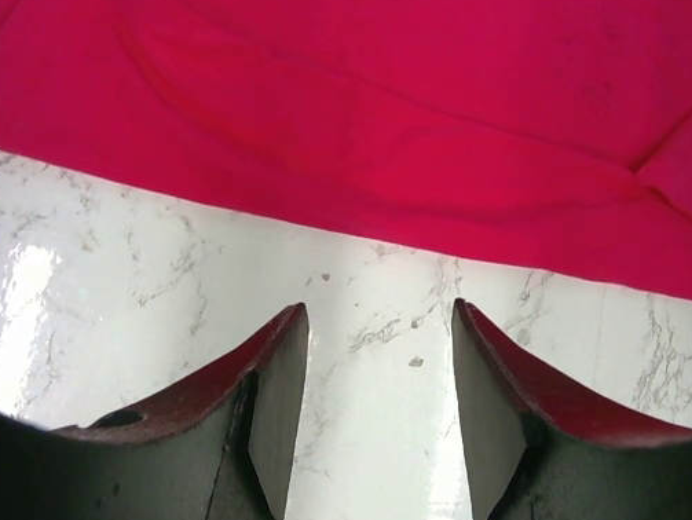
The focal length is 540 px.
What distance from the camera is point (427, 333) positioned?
364mm

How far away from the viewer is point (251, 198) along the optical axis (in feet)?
1.040

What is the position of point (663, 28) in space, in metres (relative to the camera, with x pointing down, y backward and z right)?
(-0.212, -0.464, 0.291)

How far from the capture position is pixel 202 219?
0.309m

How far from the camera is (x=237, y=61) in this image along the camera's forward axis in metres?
0.316

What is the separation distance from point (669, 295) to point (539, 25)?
0.260m

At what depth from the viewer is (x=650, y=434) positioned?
0.060m

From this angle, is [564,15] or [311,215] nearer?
[311,215]

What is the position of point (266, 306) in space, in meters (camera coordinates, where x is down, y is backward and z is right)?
(0.027, -0.322, -0.046)

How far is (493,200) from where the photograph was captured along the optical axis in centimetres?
38.6

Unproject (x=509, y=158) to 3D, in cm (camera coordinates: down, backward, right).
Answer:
(-7.6, -39.3, 12.2)

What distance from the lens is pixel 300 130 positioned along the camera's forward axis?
0.329 m

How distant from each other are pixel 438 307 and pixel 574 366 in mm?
136

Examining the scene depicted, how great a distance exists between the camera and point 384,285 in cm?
35.2

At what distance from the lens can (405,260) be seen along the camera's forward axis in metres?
0.358

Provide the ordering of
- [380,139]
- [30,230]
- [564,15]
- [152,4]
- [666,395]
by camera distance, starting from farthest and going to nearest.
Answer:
[666,395]
[564,15]
[380,139]
[152,4]
[30,230]

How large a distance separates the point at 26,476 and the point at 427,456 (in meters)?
0.352

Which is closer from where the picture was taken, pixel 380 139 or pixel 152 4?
pixel 152 4

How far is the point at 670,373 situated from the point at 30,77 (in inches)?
20.45

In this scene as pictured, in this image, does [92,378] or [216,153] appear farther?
[216,153]

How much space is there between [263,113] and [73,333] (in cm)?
15.8

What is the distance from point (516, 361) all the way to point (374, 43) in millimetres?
302

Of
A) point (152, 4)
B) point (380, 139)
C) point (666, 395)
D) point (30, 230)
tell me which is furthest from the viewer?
point (666, 395)
